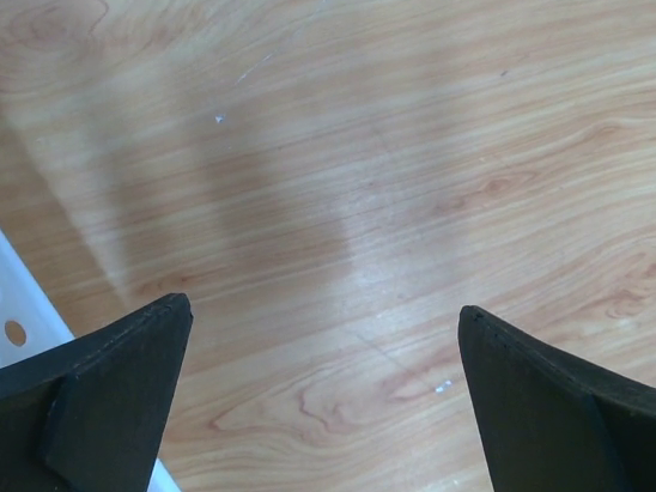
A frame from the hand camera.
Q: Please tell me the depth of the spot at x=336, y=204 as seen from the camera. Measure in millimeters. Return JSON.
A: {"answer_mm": 201}
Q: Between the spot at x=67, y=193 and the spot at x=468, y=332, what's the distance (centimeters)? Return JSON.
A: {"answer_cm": 15.3}
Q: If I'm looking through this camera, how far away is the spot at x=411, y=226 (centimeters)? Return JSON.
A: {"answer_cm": 21.1}
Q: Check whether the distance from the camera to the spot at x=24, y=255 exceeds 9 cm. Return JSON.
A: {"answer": true}
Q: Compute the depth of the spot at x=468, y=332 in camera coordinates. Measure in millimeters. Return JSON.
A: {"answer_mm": 138}
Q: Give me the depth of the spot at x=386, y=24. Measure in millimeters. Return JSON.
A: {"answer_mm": 192}
